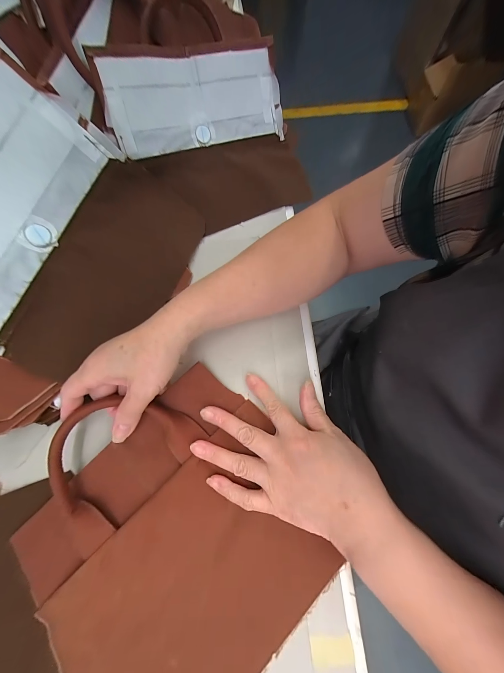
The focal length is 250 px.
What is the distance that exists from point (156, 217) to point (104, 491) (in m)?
0.30

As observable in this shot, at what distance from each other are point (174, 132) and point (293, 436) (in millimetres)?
392

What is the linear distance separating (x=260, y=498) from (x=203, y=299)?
0.18 meters

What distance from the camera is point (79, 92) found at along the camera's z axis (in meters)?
0.28

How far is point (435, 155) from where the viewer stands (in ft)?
0.58

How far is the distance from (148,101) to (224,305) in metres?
0.26

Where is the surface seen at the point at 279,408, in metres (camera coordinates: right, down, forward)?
(0.027, 0.070, 0.245)

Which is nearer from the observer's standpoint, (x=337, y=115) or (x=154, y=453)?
(x=154, y=453)

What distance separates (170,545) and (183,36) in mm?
577

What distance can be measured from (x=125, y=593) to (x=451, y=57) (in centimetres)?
184.4

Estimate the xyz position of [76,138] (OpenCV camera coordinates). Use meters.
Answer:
(-0.175, -0.197, 0.250)

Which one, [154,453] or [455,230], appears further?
[154,453]

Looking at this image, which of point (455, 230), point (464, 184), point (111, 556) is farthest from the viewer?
point (111, 556)

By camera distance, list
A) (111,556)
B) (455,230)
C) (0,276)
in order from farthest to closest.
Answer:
1. (0,276)
2. (111,556)
3. (455,230)

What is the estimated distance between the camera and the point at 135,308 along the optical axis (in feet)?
1.07

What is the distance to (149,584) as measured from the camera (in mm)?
208

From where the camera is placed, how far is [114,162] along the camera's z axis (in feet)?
0.89

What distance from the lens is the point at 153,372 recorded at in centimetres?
21.8

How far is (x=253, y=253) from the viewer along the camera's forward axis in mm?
250

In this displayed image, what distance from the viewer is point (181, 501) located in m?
0.23

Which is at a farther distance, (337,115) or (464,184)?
(337,115)

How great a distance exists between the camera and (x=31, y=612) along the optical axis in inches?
8.28

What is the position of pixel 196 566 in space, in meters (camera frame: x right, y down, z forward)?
(-0.048, 0.196, 0.214)
